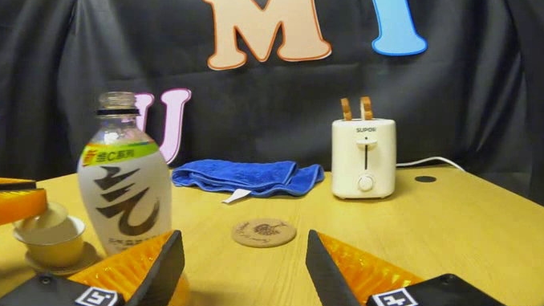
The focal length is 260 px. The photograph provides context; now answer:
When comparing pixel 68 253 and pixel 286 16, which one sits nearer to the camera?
pixel 68 253

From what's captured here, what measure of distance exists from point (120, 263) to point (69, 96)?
102.7cm

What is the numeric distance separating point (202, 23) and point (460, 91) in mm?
842

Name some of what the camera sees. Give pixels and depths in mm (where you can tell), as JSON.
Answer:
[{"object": "white toaster", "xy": [363, 157], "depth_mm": 461}, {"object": "bottle", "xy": [125, 183], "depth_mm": 139}, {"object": "round coaster", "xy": [263, 232], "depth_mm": 376}, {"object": "lid", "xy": [46, 221]}, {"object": "folded blue towel", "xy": [249, 177], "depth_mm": 652}]

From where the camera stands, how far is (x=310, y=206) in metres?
0.487

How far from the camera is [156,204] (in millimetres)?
159

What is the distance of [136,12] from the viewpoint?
76.6cm

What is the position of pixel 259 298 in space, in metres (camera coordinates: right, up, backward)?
(-0.009, -0.168, -0.223)

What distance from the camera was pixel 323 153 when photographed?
0.738 meters

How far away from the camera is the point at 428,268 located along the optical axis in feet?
0.753

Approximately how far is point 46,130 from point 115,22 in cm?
58.0

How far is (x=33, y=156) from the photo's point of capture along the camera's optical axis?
2.287ft

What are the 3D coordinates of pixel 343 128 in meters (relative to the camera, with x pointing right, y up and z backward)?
(0.136, 0.051, -0.471)

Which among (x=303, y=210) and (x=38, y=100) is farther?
(x=38, y=100)

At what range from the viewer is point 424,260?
0.248 m

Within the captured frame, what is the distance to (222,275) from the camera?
265 millimetres

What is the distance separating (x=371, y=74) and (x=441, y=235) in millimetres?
518

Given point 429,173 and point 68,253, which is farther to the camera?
point 429,173
